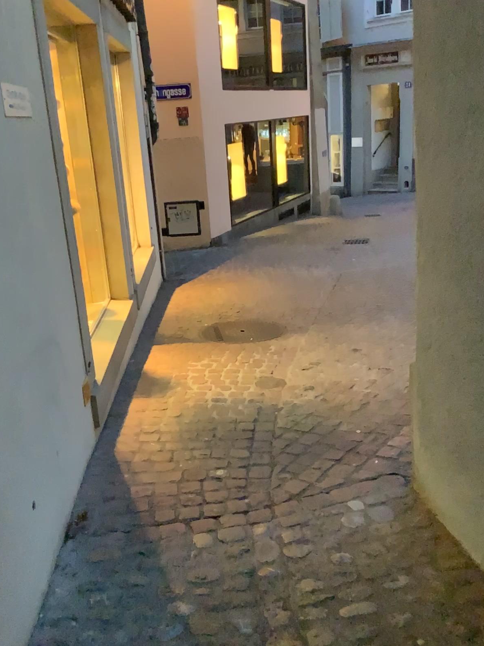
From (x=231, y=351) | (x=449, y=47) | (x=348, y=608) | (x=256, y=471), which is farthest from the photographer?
(x=231, y=351)

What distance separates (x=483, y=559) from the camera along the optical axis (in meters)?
2.05

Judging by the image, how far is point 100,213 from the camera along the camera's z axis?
4.56m

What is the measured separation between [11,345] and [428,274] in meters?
1.39

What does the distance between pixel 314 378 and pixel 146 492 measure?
153 cm

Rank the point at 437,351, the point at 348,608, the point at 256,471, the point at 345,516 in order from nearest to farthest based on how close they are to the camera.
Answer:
the point at 348,608, the point at 437,351, the point at 345,516, the point at 256,471

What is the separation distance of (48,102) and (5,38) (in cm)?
62

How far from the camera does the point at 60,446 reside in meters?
2.52

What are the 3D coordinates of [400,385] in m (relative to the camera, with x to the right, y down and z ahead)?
(0.89, 0.35, 3.66)

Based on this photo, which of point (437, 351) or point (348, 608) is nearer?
point (348, 608)

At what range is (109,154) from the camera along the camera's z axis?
467 cm

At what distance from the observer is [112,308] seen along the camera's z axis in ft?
15.5

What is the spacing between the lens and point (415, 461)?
2.55m

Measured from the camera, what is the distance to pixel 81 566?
2.25 meters

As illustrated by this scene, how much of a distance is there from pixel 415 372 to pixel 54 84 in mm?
2426

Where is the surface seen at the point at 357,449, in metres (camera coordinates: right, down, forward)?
(0.53, 0.58, 3.00)

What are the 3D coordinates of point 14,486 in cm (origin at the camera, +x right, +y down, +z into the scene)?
(-65, 47, 186)

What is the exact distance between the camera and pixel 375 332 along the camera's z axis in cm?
477

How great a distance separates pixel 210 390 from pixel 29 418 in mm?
1896

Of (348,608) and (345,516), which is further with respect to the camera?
(345,516)

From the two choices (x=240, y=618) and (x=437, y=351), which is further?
(x=437, y=351)

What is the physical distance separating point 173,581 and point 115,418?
1511 mm

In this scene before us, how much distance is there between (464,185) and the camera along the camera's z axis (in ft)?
6.20
